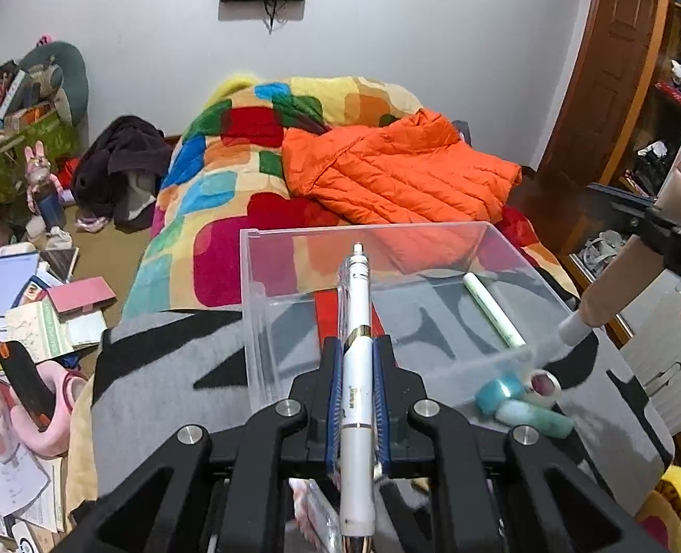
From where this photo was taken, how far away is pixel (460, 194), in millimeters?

546 mm.

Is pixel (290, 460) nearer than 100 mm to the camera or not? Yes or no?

yes

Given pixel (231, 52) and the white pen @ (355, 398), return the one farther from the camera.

The farther one is pixel (231, 52).

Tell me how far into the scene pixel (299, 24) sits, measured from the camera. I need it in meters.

It's roughly 1.211 m from the lens.

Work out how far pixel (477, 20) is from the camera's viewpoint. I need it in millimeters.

It's roughly 1290 mm from the lens.

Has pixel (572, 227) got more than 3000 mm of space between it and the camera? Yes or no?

no

